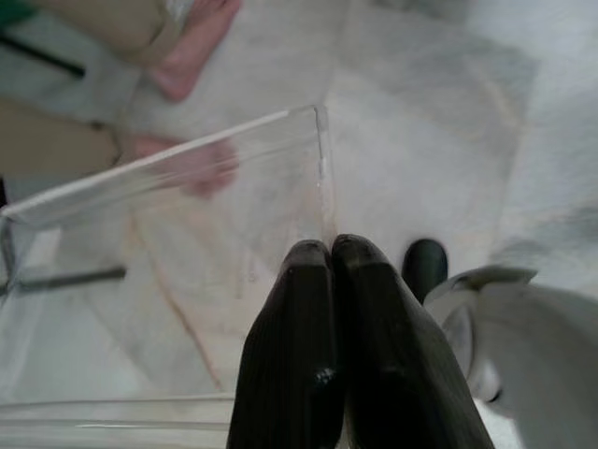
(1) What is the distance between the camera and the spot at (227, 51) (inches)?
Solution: Its depth is about 28.8 inches.
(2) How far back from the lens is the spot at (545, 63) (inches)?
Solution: I'd say 23.4 inches.
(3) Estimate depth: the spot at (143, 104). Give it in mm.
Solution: 807 millimetres or so.
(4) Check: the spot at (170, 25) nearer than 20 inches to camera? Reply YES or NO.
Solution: NO
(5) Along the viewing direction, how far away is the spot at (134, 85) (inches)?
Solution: Approximately 32.0 inches.
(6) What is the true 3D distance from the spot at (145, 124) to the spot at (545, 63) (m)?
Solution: Somewhere around 0.748 metres.
